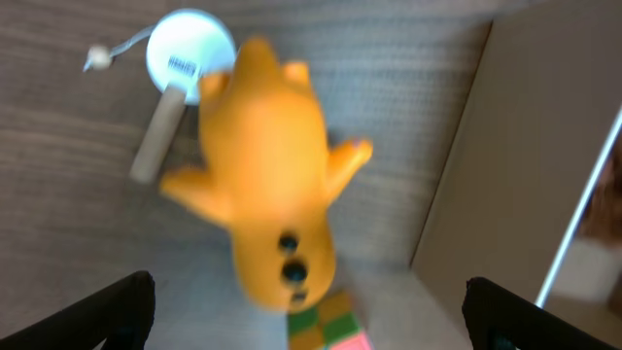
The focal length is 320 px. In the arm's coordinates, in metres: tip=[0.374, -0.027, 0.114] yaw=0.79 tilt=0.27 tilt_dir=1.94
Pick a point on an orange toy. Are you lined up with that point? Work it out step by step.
Orange toy: pixel (270, 183)
Where the gripper would land: (295, 218)
Error right in the picture ≈ -0.012 m
Error up in the picture ≈ 0.018 m
Picture right, in the arm's axes = (cos(yaw), sin(yaw)) = (cos(0.79), sin(0.79)) = (0.704, 0.710)
Picture up, in the arm's axes = (-sin(yaw), cos(yaw)) = (-0.710, 0.704)
Move = error right * picture right + error up * picture up = -0.012 * (0.704, 0.710) + 0.018 * (-0.710, 0.704) = (-0.021, 0.004) m
Target = tip + move = (0.374, -0.027) + (-0.021, 0.004) = (0.353, -0.023) m
Length of the move = sqrt((-0.021)^2 + 0.004^2) = 0.021 m
Lined up (within 0.02 m)? 0.021 >= 0.02, so no
